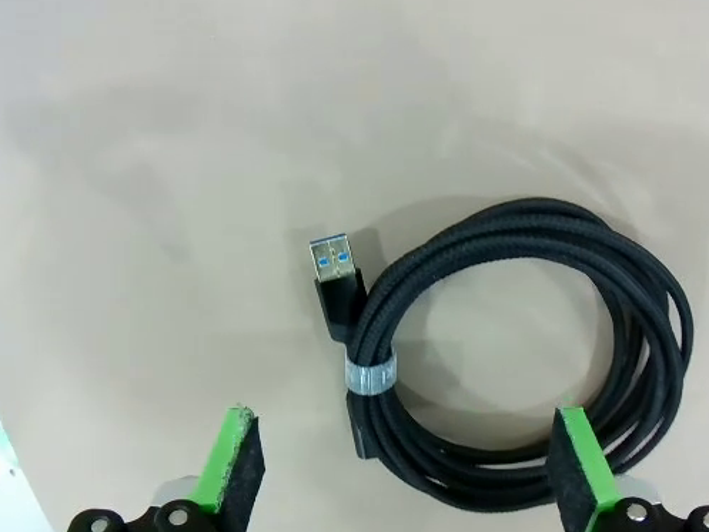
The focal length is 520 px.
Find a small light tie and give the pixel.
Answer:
[371, 374]

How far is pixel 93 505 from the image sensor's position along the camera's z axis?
0.868ft

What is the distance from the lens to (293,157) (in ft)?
0.547

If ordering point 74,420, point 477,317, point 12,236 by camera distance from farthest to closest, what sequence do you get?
point 74,420 → point 12,236 → point 477,317

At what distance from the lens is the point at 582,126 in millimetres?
147

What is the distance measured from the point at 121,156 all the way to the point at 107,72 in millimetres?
32

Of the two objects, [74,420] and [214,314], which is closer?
[214,314]

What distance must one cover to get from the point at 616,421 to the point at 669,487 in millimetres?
67

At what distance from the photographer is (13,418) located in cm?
24.9

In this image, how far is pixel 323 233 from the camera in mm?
175

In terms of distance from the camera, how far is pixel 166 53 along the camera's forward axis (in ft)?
0.524

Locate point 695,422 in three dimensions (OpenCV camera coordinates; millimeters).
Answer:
(142, 64, 177)

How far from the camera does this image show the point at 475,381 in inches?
7.34

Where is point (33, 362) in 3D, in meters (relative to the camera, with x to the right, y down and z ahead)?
(-0.164, 0.047, 0.227)

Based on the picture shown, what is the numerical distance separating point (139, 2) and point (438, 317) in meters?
0.154

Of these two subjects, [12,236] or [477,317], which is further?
[12,236]

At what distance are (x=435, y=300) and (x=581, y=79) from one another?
8.8cm

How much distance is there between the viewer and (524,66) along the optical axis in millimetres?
143
